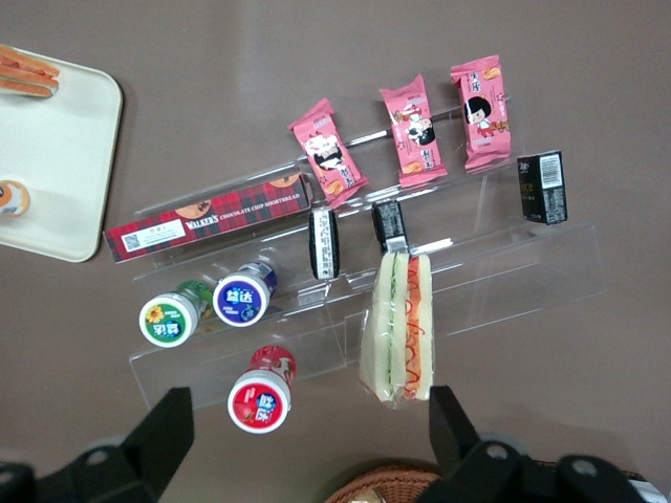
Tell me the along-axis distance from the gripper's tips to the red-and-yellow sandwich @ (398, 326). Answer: About 20.8 cm
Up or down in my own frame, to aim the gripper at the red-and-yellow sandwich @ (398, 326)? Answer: Down
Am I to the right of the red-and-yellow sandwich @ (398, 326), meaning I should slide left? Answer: No
